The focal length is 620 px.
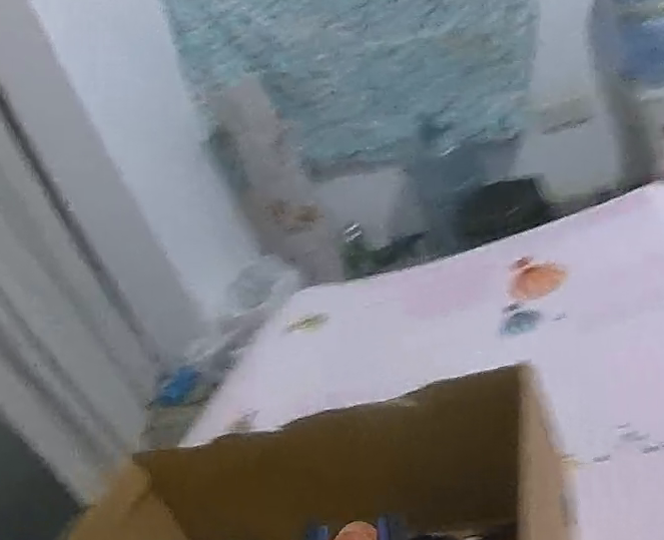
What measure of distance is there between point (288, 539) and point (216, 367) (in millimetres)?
1417

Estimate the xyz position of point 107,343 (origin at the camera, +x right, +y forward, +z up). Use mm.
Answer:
(-729, 1897, -218)

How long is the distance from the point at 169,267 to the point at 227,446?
1.573 meters

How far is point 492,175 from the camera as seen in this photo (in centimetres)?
203.2

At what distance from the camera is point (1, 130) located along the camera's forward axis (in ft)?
5.720

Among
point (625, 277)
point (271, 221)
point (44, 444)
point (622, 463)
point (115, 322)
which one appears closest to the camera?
point (622, 463)

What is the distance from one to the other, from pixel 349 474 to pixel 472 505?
0.083 m

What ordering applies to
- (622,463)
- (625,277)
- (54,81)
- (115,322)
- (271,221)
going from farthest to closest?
1. (271,221)
2. (115,322)
3. (54,81)
4. (625,277)
5. (622,463)

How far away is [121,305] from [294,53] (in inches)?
41.21

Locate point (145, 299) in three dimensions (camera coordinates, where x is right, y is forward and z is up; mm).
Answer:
(-615, 1975, -83)

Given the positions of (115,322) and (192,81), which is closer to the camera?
(115,322)

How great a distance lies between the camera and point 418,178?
6.730ft

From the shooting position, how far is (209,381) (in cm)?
188.4

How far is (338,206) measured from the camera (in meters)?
2.252

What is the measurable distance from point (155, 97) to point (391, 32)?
815 mm

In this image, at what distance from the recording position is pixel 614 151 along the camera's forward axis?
75.56 inches

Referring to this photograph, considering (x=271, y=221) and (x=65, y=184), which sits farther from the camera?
(x=271, y=221)

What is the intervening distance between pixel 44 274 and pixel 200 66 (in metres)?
0.963

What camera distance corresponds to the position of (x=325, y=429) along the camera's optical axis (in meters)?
0.368

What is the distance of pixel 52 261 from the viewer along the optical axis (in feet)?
5.954

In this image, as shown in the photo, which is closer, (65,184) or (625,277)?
(625,277)

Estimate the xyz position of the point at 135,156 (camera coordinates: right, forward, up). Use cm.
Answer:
(-61.4, 186.3, 37.4)

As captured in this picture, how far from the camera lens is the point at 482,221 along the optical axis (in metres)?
1.717
